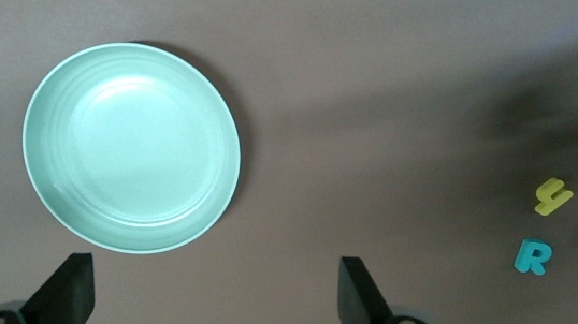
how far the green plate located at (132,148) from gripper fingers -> The gap between the jaw tips and the green plate located at (132,148) is about 0.253 m.
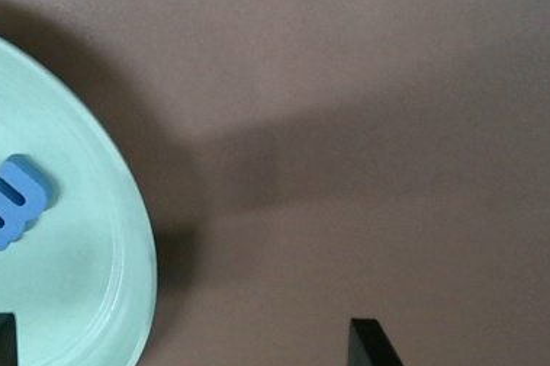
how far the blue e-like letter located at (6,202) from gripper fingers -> The gap between the jaw tips and the blue e-like letter located at (6,202) is about 0.100 m.
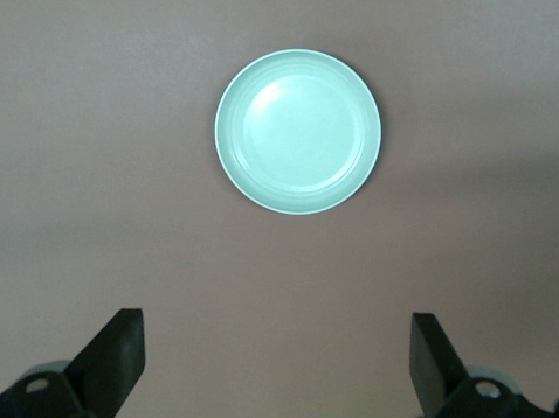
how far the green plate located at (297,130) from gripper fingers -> The gap between the jaw tips and the green plate located at (297,130) is about 0.414 m.
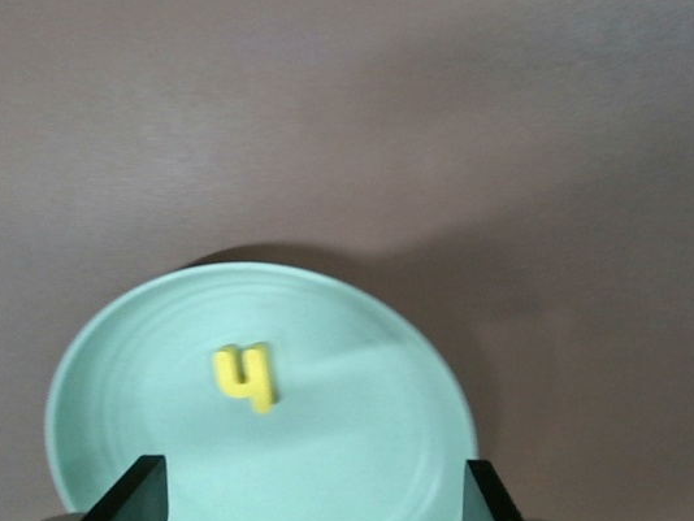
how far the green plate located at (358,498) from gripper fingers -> The gap between the jaw tips and the green plate located at (358,498) is about 0.111 m.
